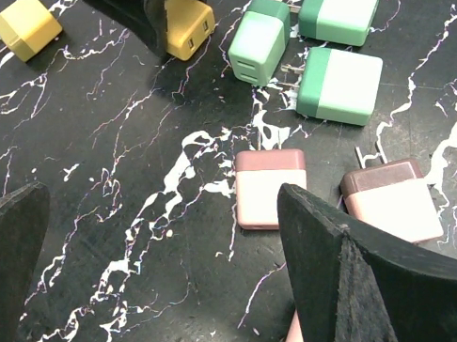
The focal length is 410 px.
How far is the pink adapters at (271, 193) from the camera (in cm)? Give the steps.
Physical size: about 4.7 cm
Edge pixels: (270, 149), (272, 229)
Size in the image = sqrt((272 - 270)^2 + (229 - 149)^2) = 80 px
Distance from the camera = focal length * physical size / size in the image = 410 * 4.7 / 80 = 24.1 cm
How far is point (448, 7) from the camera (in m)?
0.279
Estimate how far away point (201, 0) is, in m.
0.299
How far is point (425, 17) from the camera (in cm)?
28.0
